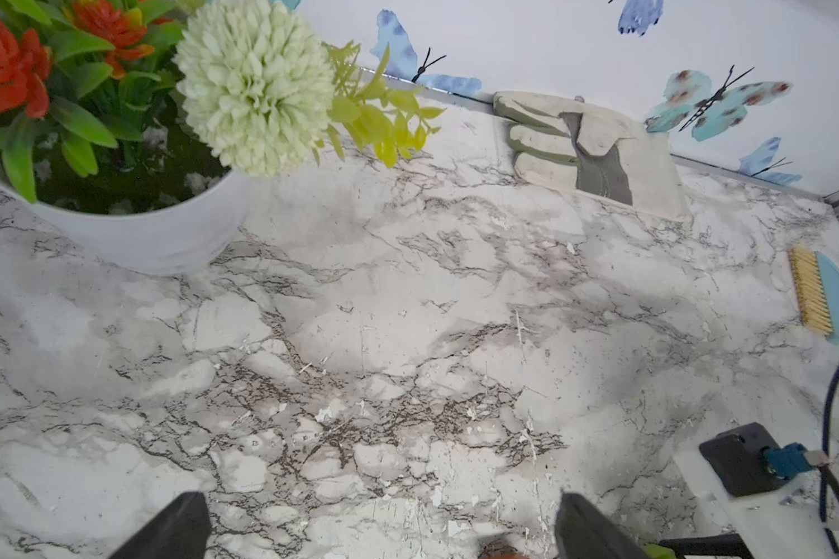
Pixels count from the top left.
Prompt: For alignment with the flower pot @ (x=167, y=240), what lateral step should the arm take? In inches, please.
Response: left: 4.2

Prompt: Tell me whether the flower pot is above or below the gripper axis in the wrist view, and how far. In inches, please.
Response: up: 1.0

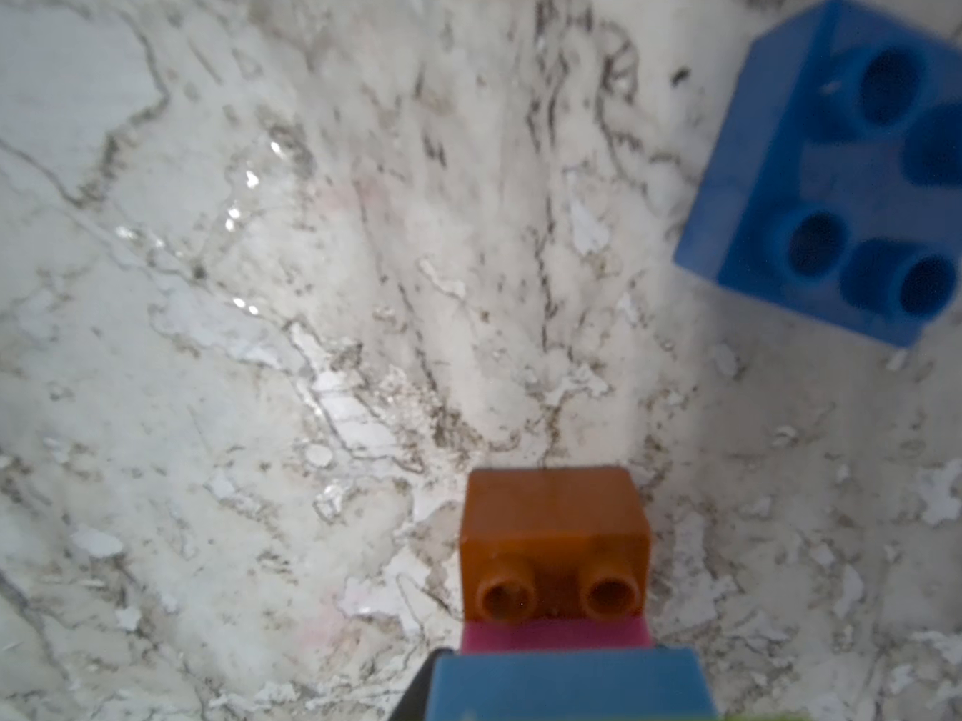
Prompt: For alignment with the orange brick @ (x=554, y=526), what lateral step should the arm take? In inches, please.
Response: right: 0.1

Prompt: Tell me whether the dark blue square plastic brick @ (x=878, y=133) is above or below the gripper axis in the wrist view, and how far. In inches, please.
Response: up: 3.5

